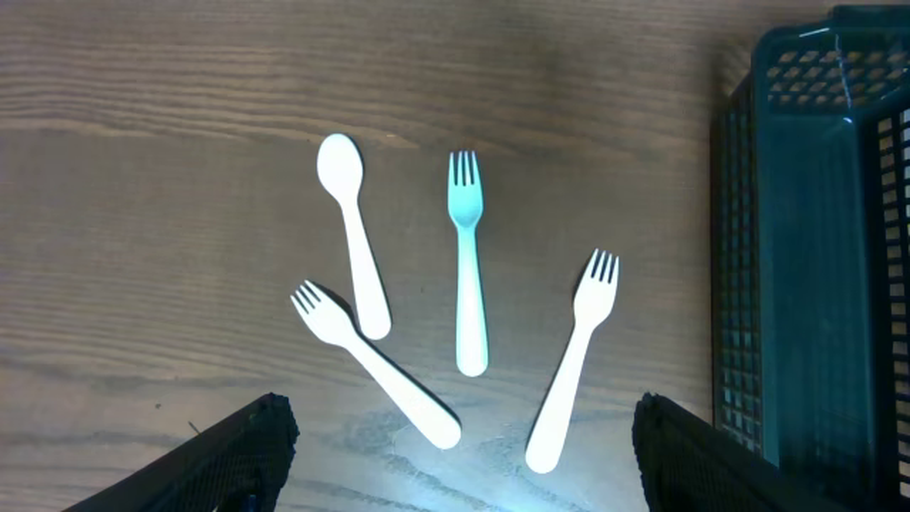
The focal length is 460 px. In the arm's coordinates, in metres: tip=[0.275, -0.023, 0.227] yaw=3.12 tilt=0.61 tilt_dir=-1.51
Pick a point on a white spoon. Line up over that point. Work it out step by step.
White spoon: pixel (339, 165)
Spot straight below the gripper: (475, 353)
Offset right in the image ≈ -0.106 m
Offset up in the image ≈ 0.139 m
Image right, in the arm's axes = (cos(yaw), sin(yaw)) = (cos(3.12), sin(3.12)) = (-1.000, 0.022)
Image up, in the arm's axes = (-sin(yaw), cos(yaw)) = (-0.022, -1.000)
Move = offset right · image right + offset up · image up = -0.106 · (-1.000, 0.022) + 0.139 · (-0.022, -1.000) = (0.103, -0.141) m
New position = tip + move = (0.275, -0.023) + (0.103, -0.141) = (0.378, -0.164) m
Distance to move = √(0.103² + (-0.141)²) = 0.175 m
Lined up already (within 0.02 m)? 0.175 ≥ 0.02, so no
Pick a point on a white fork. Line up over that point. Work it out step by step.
White fork: pixel (595, 296)
Spot straight below the gripper: (475, 353)
Offset right in the image ≈ 0.083 m
Offset up in the image ≈ 0.041 m
Image right, in the arm's axes = (cos(yaw), sin(yaw)) = (cos(3.12), sin(3.12)) = (-1.000, 0.022)
Image up, in the arm's axes = (-sin(yaw), cos(yaw)) = (-0.022, -1.000)
Move = offset right · image right + offset up · image up = 0.083 · (-1.000, 0.022) + 0.041 · (-0.022, -1.000) = (-0.084, -0.039) m
New position = tip + move = (0.275, -0.023) + (-0.084, -0.039) = (0.191, -0.062) m
Distance to move = √((-0.084)² + (-0.039)²) = 0.093 m
Lined up already (within 0.02 m)? 0.093 ≥ 0.02, so no
